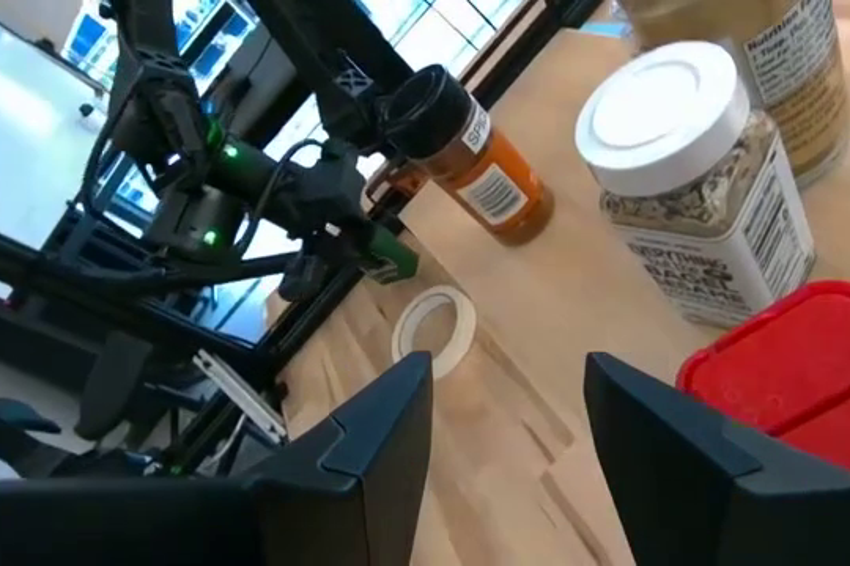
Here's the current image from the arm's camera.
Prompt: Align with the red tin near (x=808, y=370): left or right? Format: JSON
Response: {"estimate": "right"}

